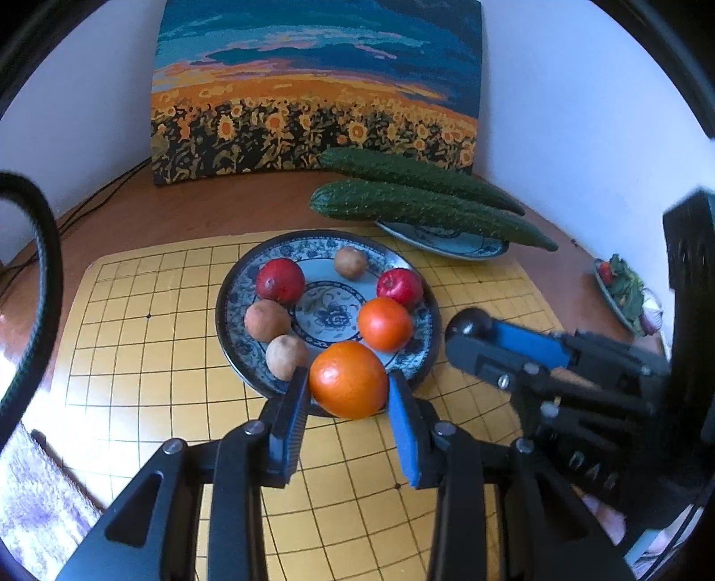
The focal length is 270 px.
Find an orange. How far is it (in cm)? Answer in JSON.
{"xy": [348, 378], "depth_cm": 10.5}
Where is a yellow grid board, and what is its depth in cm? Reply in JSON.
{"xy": [137, 380], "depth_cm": 13.0}
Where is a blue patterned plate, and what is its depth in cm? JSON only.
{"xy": [487, 246], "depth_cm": 25.6}
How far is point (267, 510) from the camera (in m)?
0.105
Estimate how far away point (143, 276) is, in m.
0.179
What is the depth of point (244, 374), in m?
0.134
